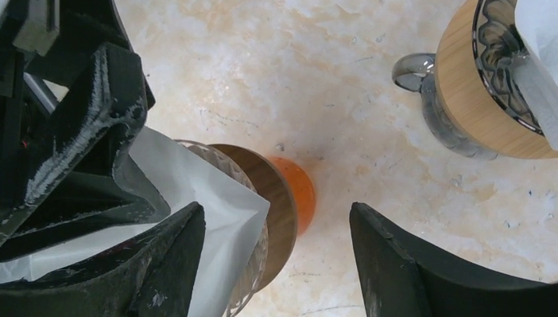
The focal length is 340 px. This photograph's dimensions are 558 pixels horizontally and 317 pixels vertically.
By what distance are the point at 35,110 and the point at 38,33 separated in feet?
1.373

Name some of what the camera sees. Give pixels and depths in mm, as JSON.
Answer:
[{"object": "filter", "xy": [216, 207], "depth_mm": 162}]

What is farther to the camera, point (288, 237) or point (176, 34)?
point (176, 34)

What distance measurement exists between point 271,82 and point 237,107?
0.147 ft

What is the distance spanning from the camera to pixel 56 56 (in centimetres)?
16.8

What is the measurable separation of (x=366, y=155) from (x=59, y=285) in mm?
300

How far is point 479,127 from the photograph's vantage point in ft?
0.703

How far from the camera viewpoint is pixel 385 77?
1.090ft

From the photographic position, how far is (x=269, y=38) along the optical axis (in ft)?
1.187

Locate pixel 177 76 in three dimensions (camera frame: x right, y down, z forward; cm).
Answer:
(-11.3, -9.1, 38.7)

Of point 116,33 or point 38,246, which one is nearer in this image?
point 38,246

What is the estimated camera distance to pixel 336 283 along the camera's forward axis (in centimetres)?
33.9

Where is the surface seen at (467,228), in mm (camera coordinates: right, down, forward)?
(175, 65, 311)

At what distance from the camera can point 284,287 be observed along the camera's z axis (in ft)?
1.153

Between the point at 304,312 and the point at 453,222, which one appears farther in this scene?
the point at 304,312

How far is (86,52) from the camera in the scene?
0.170 metres

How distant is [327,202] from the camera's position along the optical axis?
0.343 metres

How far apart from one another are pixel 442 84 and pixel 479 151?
12.7cm
